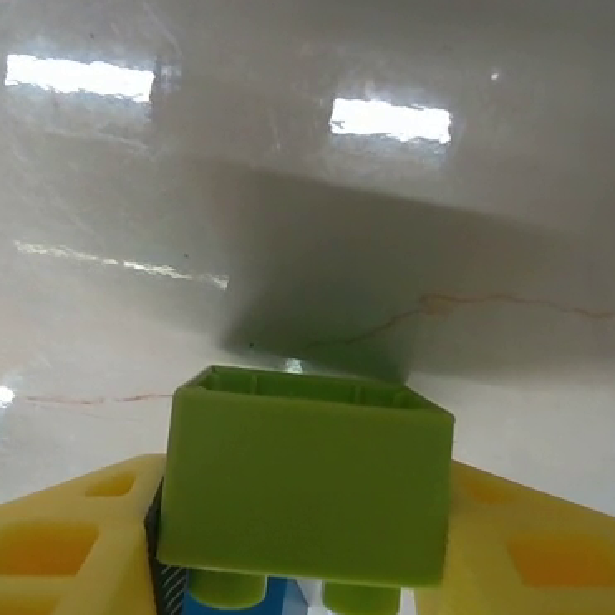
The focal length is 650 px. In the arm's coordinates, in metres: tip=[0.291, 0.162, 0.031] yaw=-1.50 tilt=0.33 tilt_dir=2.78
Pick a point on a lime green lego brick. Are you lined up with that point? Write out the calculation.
Lime green lego brick: pixel (309, 476)
Going straight down, the gripper lands at: (297, 484)
Error right in the image ~ 0.001 m
Error up in the image ~ 0.021 m
Image right, in the arm's axes = (cos(yaw), sin(yaw)) = (cos(-1.50), sin(-1.50)) = (0.071, -0.997)
Image up, in the arm's axes = (-sin(yaw), cos(yaw)) = (0.997, 0.071)
Move = error right * image right + error up * image up = 0.001 * (0.071, -0.997) + 0.021 * (0.997, 0.071) = (0.021, 0.000) m
Goal = tip + move = (0.291, 0.162) + (0.021, 0.000) = (0.312, 0.162) m
Length of the move = sqrt(0.021**2 + 0.000**2) = 0.021 m
Lined up (within 0.02 m)? 0.021 >= 0.02, so no
